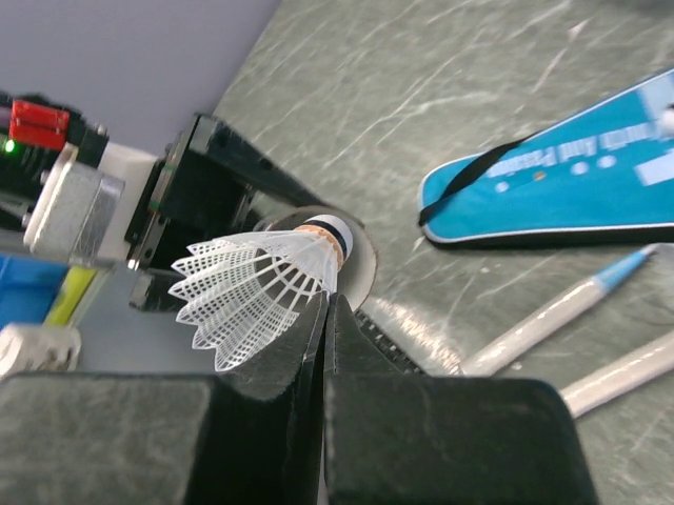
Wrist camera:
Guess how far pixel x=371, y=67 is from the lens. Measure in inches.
That's 24.0 in.
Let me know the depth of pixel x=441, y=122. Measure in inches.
Approximately 21.0 in.
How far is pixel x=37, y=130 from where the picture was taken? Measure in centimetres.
16.4 cm or so.
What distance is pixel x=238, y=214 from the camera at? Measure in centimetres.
About 28.9 cm from the camera.
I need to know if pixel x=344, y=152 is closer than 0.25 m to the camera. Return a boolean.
False
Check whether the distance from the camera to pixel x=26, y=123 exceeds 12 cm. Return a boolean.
True
